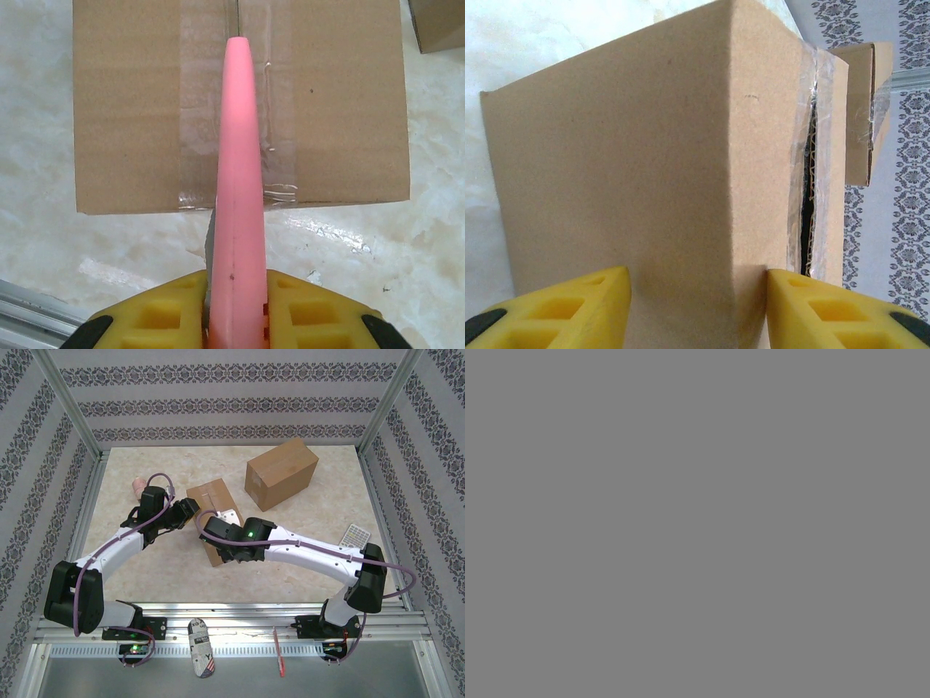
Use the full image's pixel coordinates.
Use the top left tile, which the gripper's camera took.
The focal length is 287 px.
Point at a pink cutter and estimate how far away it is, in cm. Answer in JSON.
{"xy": [236, 145], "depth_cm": 7.1}
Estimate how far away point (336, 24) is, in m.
0.112
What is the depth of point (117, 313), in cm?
6.5
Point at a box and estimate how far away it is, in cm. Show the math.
Position in the image: (124, 109)
Endpoints: (74, 107), (405, 100)
Size in the image = sqrt((405 - 74)^2 + (107 - 100)^2) = 331 px
Actual size: about 12.8 cm
Distance = focal length * actual size / size in the image = 287 * 12.8 / 331 = 11.1 cm
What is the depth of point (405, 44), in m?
0.287
